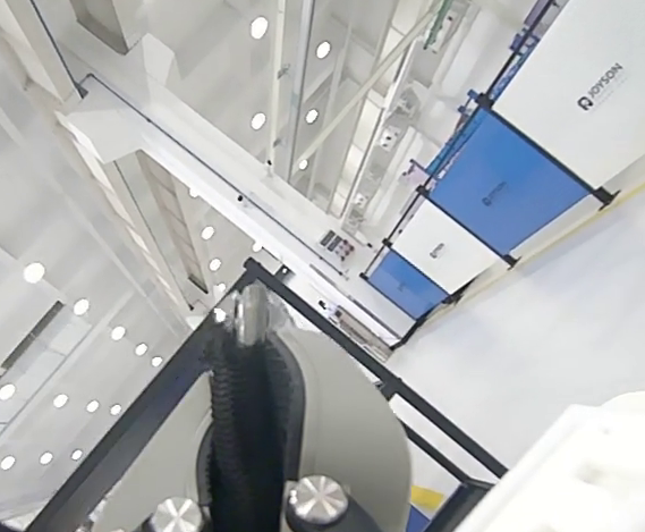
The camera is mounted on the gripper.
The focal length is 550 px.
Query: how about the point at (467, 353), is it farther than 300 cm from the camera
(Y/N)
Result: Y
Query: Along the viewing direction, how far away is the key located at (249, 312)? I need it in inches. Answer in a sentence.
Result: Along the camera's viewing axis, the key located at (249, 312) is 4 in out.
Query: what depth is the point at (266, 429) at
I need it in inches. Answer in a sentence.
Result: In this image, the depth of the point at (266, 429) is roughly 4 in.
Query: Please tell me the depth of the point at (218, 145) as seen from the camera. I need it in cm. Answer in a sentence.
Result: The camera is separated from the point at (218, 145) by 476 cm.
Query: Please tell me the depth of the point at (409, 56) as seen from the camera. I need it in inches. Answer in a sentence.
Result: From where the picture was taken, the point at (409, 56) is about 266 in away.
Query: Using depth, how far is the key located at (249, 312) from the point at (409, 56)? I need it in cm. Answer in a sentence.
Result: As the crow flies, the key located at (249, 312) to the point at (409, 56) is 710 cm.
